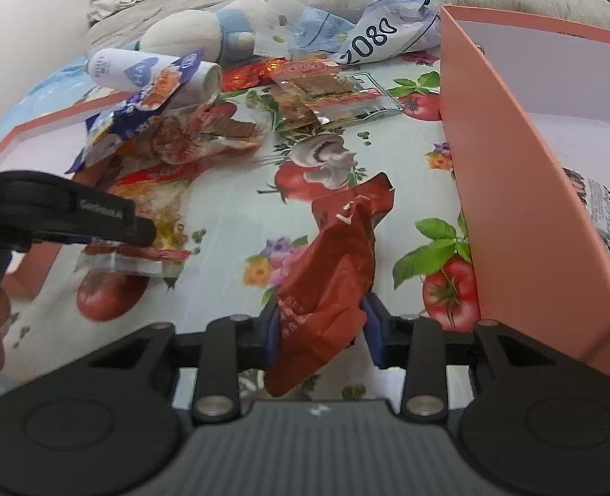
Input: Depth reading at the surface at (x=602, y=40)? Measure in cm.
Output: 23.2
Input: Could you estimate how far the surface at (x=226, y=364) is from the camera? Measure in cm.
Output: 7.4
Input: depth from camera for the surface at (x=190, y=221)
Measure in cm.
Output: 28.2
